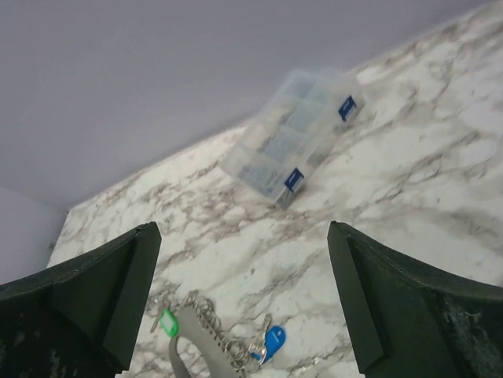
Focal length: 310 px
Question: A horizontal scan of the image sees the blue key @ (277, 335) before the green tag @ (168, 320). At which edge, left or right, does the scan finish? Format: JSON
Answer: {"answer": "left"}

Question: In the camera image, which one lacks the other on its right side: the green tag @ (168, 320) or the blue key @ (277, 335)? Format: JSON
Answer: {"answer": "the blue key"}

